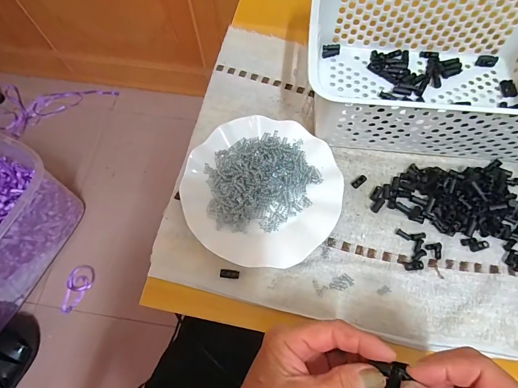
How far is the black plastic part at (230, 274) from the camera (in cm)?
36.2
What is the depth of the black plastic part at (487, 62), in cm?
47.4
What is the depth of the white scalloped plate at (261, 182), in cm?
39.1
